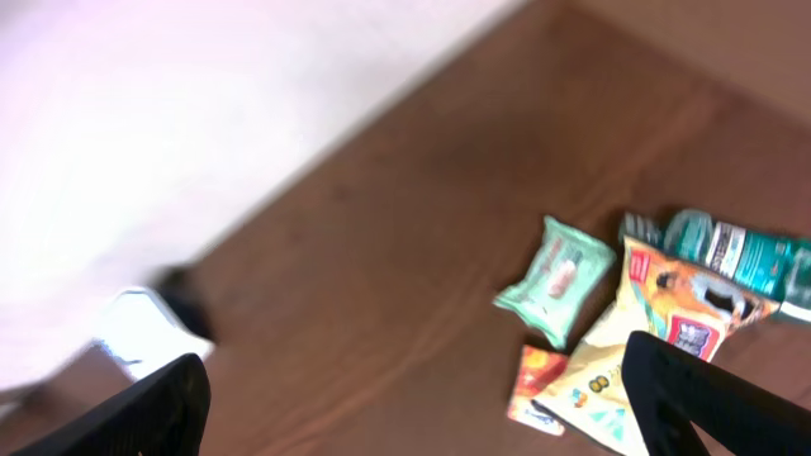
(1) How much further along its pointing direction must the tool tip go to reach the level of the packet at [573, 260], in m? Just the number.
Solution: 0.320
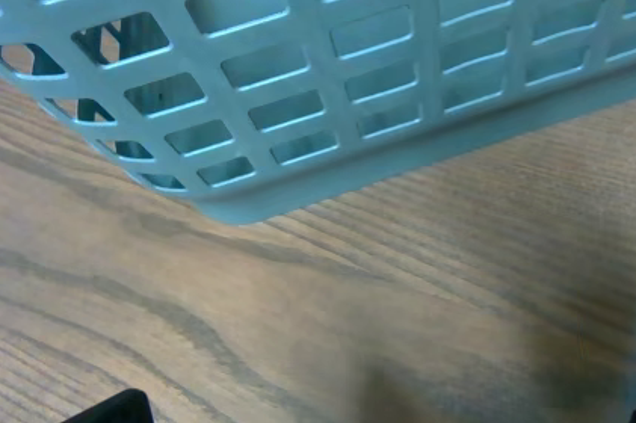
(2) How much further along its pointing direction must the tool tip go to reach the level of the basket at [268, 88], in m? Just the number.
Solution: 0.098
